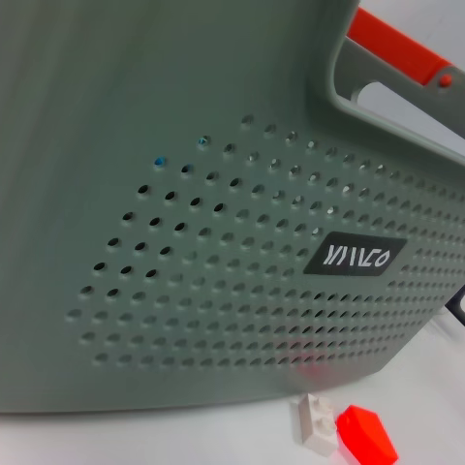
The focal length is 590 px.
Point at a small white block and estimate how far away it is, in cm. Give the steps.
Location: (315, 424)
Opposite edges: (301, 427), (334, 424)
Apparent size = √((334 - 301)² + (427 - 424)²) = 33 px
Real size ≈ 1.8 cm
Distance from the camera = focal length · real size / apparent size = 590 · 1.8 / 33 = 32.2 cm
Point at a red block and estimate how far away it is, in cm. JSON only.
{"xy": [366, 439], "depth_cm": 31.5}
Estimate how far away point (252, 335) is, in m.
0.251
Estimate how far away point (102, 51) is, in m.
0.142
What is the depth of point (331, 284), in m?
0.256
